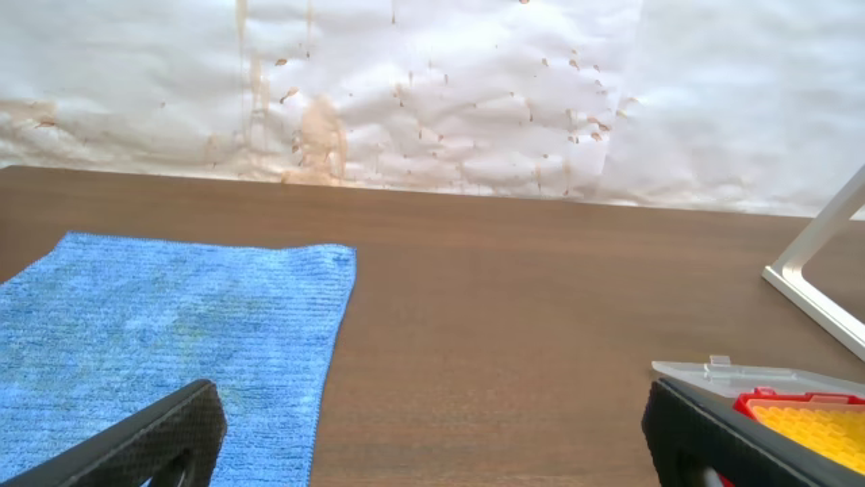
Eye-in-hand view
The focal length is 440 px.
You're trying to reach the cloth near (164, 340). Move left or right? left
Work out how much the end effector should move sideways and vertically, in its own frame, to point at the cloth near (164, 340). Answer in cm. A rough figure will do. 21 centimetres to the left / 14 centimetres down
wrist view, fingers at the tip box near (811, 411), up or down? down
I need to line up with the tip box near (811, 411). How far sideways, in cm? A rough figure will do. 22 centimetres to the right
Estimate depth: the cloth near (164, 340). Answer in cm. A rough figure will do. 33 centimetres
